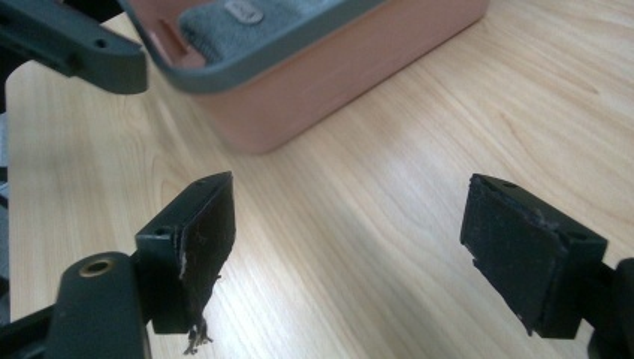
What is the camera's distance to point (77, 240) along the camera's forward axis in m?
0.234

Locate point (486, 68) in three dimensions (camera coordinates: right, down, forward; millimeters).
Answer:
(130, -85, 246)

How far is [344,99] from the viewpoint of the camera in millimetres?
243

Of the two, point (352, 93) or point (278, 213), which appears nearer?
point (278, 213)

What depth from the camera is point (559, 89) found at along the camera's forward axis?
8.86 inches

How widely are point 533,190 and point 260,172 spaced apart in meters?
0.175

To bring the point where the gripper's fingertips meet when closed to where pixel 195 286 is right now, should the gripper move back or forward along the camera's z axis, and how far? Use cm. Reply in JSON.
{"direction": "back", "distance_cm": 4.0}

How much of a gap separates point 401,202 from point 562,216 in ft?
0.440

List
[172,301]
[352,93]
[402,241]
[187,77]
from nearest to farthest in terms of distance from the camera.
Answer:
[172,301], [187,77], [402,241], [352,93]

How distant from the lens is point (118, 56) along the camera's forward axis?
0.102 metres

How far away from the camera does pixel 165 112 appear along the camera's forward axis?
284mm

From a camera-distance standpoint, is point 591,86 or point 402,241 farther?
point 591,86

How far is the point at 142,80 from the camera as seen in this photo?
0.114 metres

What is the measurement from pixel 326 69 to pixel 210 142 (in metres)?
0.112

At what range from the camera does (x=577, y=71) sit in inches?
9.05

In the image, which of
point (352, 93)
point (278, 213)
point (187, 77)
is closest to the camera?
point (187, 77)

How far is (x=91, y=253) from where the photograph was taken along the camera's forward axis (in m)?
0.226

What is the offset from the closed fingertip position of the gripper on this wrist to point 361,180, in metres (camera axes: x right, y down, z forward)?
(0.021, -0.006, 0.105)

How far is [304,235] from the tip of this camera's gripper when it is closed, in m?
0.099

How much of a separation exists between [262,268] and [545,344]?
0.152m

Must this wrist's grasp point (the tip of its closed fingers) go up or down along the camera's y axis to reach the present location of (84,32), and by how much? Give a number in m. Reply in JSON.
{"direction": "up", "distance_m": 0.052}

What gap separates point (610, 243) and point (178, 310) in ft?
0.699

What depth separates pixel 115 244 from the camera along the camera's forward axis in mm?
227

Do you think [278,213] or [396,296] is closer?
[396,296]

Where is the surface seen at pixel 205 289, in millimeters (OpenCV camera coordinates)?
(-27, 27, 78)

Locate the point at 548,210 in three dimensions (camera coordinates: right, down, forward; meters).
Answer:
(0.053, 0.007, 0.074)

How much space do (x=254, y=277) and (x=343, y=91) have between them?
14.0cm
